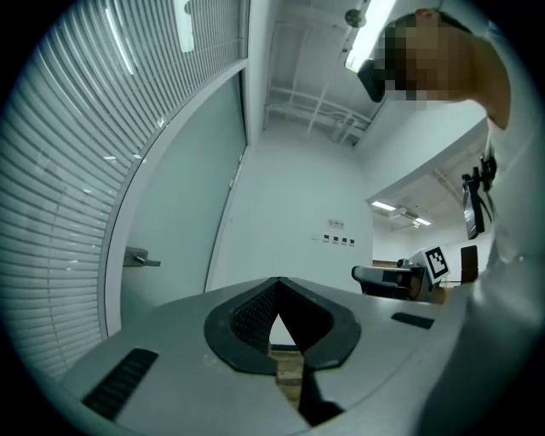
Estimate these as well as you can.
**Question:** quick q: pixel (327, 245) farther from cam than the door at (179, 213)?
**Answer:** Yes.

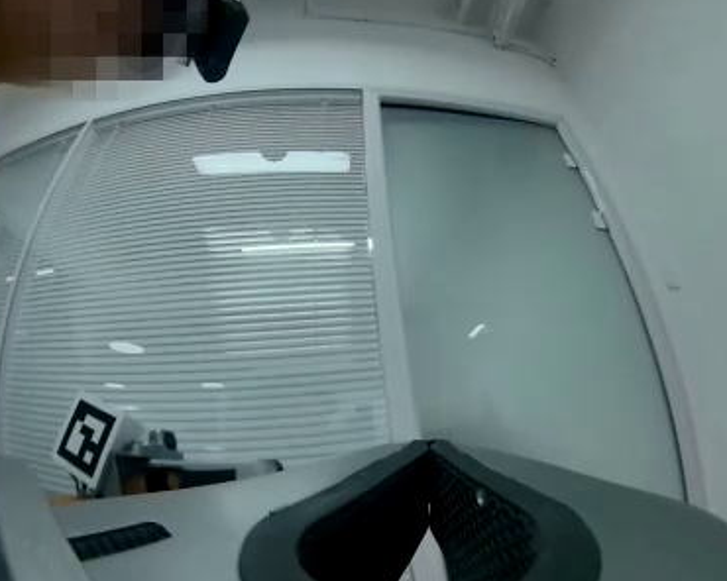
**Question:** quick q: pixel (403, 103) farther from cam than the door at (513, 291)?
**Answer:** Yes.

